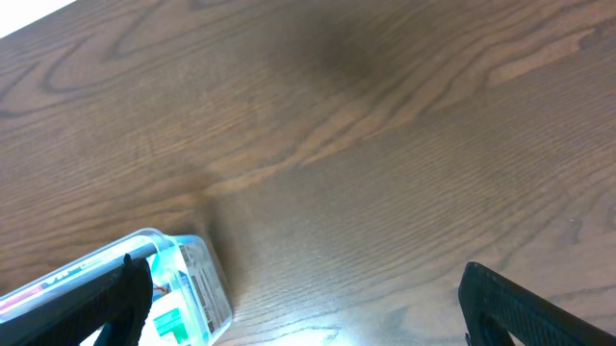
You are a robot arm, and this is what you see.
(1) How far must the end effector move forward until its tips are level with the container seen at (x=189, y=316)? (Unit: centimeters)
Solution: 13.6
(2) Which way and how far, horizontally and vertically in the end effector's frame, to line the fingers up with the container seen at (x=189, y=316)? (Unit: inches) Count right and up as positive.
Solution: [-4.3, -6.9]
